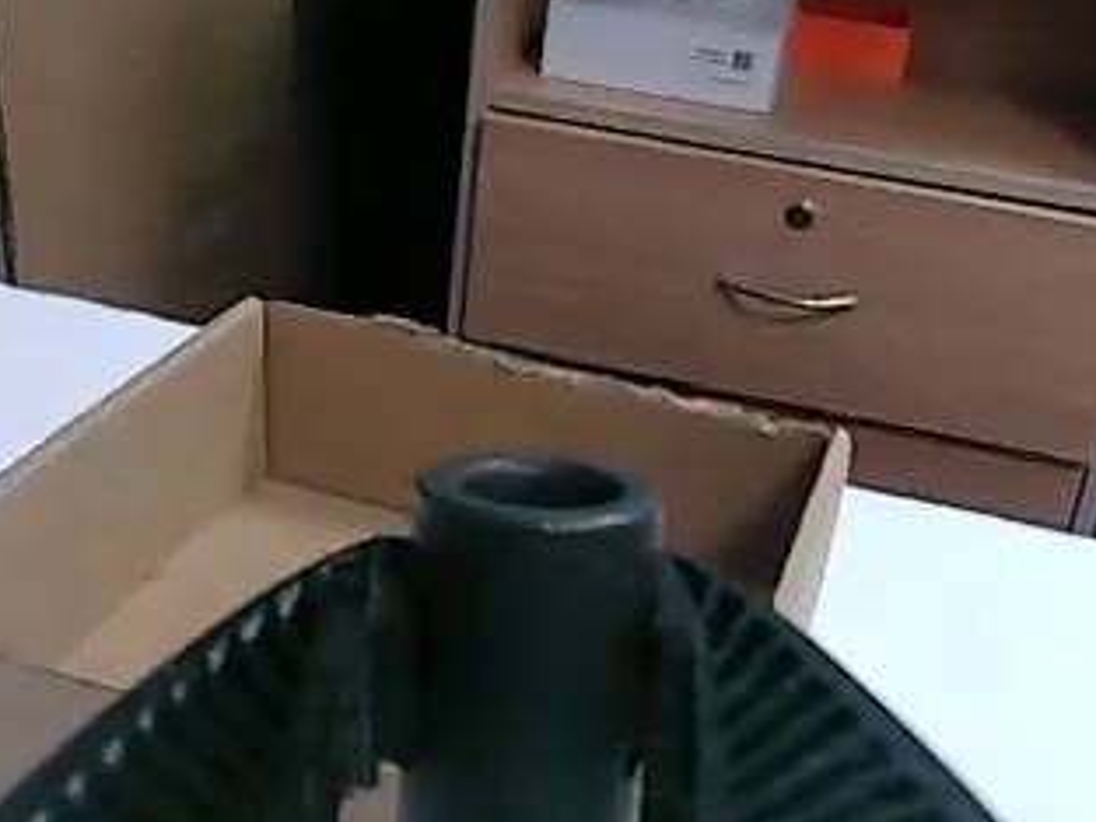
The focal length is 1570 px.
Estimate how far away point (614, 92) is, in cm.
123.9
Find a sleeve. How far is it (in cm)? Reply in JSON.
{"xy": [533, 704], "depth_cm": 12.4}
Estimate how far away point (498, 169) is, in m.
1.23
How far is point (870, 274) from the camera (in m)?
1.18
